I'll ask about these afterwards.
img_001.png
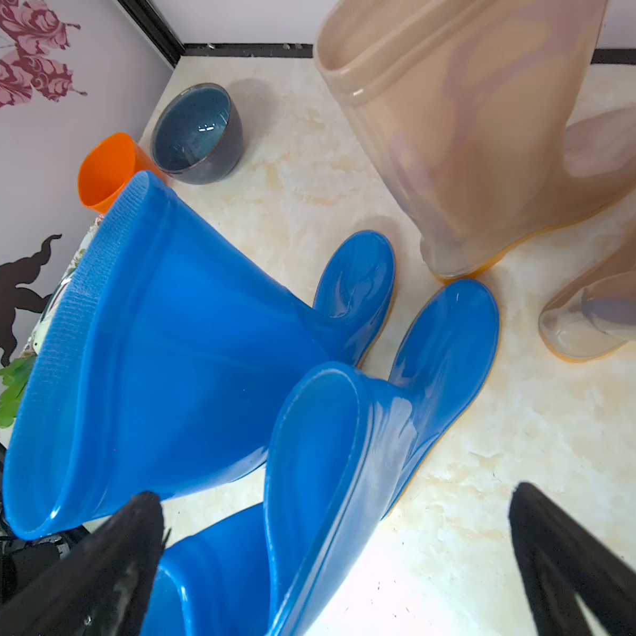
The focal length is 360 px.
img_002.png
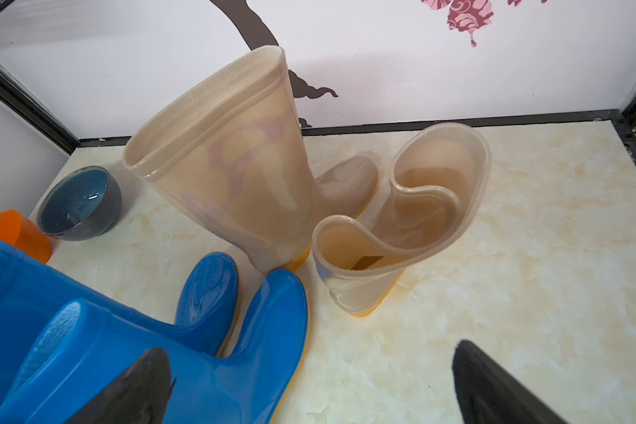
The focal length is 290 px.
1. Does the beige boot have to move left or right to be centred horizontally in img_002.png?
Right
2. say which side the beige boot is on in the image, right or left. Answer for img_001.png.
Right
